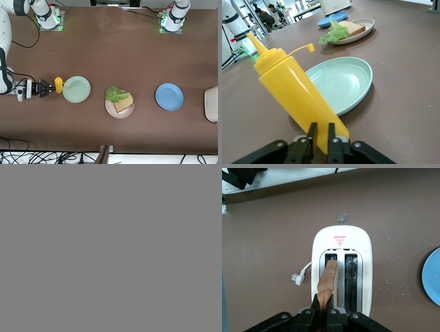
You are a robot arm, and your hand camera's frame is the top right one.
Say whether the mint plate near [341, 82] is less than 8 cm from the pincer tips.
Nope.
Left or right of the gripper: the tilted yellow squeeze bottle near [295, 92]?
Left.
